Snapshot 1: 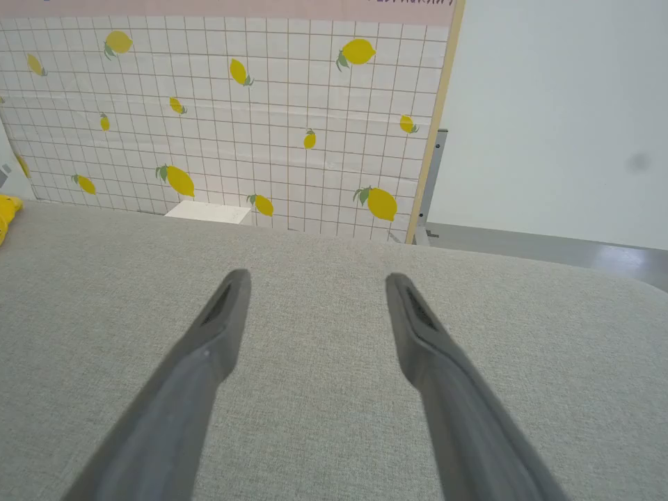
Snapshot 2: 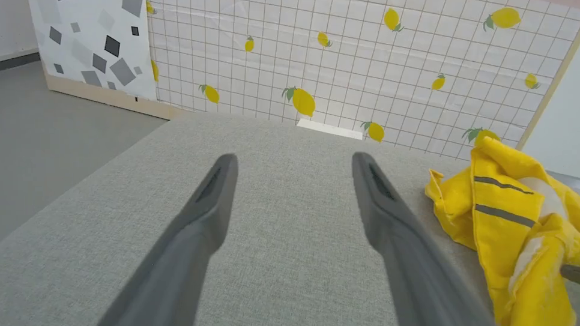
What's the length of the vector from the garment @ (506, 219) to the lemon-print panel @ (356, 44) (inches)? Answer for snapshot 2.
27.9
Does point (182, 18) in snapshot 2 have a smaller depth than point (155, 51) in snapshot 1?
No
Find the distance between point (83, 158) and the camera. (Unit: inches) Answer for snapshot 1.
37.8
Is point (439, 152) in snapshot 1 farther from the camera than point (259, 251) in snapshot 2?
Yes
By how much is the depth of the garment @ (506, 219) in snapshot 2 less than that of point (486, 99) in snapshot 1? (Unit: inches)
25.2
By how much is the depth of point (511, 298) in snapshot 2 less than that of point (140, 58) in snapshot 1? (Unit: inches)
22.9
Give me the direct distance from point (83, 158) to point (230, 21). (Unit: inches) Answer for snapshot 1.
24.3
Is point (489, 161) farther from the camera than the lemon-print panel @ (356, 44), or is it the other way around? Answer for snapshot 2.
lemon-print panel @ (356, 44)
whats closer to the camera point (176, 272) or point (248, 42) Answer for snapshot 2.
point (176, 272)
